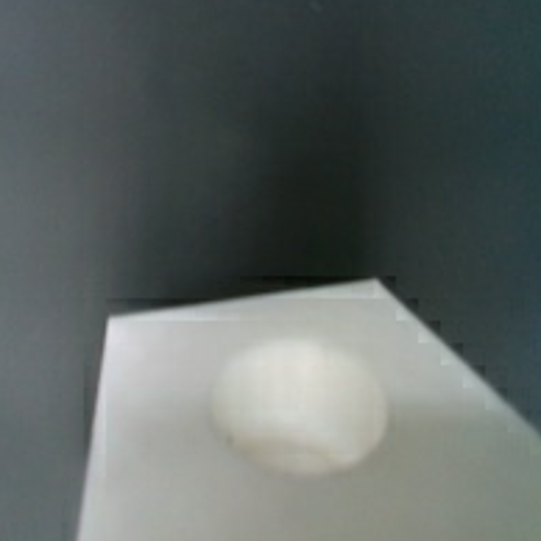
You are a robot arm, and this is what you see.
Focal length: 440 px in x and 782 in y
Q: Is the point at [43, 68] at a shallower depth than the point at [539, 363]?
A: yep
Q: Tell me the distance between the camera and the point at [37, 349]. In metres, please.
A: 0.113 metres
Q: Give me the depth of the point at [299, 124]. In metres, please.
A: 0.107 metres
Q: What's the length of the vector from the point at [37, 349] to the point at [51, 140]? In metres, please.
A: 0.033 metres
